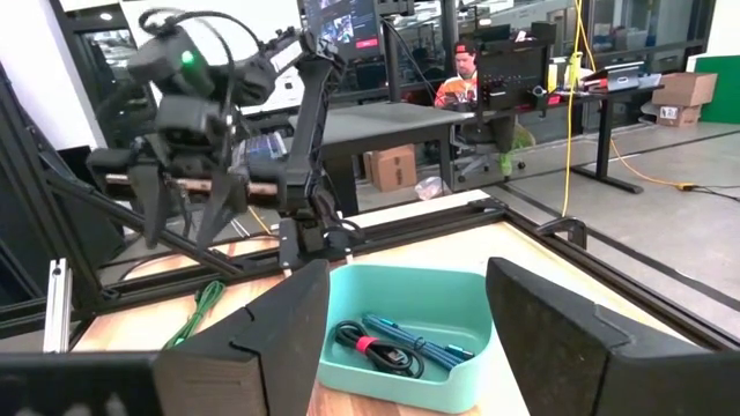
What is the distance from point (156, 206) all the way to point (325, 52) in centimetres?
40.1

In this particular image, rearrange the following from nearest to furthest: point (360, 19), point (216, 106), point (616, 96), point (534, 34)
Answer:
point (216, 106)
point (360, 19)
point (534, 34)
point (616, 96)

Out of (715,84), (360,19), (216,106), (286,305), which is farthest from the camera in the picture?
(715,84)

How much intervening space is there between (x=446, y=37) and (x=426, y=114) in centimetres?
269.0

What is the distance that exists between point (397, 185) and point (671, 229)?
2008 mm

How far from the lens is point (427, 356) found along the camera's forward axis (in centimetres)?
41.8

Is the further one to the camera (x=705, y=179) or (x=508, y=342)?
(x=705, y=179)

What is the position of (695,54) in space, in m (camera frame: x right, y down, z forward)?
(3.617, -1.736, 4.236)

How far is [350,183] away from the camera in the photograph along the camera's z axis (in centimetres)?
105.1

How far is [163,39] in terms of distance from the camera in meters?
0.360

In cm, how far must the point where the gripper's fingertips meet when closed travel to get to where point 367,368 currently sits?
34.6

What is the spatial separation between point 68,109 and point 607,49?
191.63 inches

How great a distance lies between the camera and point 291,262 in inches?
24.46

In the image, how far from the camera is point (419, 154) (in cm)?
360.5

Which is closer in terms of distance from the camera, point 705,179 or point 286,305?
point 286,305

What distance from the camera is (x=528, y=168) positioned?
3502 mm

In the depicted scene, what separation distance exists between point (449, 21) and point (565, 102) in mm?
1575

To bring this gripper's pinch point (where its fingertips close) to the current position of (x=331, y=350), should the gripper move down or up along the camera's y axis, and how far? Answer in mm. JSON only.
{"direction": "down", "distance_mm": 151}

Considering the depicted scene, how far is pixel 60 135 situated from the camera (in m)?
2.729

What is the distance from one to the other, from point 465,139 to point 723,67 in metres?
3.091

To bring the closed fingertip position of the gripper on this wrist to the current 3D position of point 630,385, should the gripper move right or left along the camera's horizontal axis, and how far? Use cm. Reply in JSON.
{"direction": "right", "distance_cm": 2.6}

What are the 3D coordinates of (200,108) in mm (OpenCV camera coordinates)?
(-169, -94, 355)

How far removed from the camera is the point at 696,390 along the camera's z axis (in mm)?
44

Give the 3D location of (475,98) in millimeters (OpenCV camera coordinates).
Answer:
(598, -663, 2288)

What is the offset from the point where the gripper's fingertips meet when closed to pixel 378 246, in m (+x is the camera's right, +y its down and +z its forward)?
(-0.009, 0.053, 0.569)

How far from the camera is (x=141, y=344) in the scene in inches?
19.91

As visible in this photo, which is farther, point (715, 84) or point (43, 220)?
point (715, 84)
